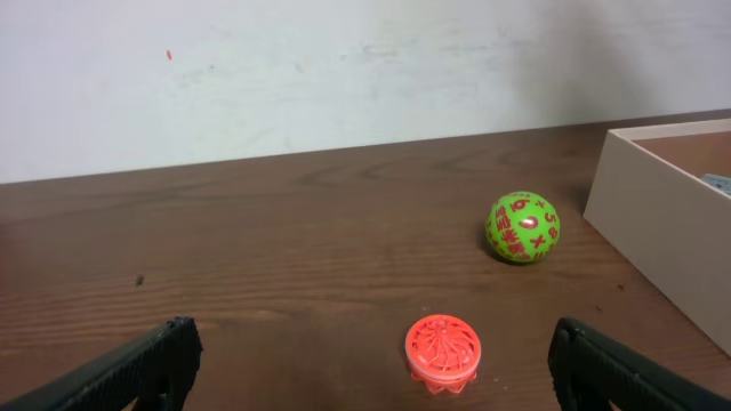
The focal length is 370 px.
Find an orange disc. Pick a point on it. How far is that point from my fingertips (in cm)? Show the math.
Where the fingertips would meet: at (364, 337), depth ~ 9.5 cm
Orange disc: at (443, 351), depth ~ 25.4 cm
Forward = object depth - fingertip depth = 25.4 - 9.5 = 15.9 cm
Right of the fingertips ~ 5.3 cm
Down from the fingertips ~ 6.6 cm
Straight-line distance = sqrt(forward**2 + right**2 + down**2) = sqrt(15.9**2 + 5.3**2 + 6.6**2) = 18.0 cm
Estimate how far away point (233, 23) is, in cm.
48.8
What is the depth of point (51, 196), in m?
0.536
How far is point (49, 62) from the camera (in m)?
0.490
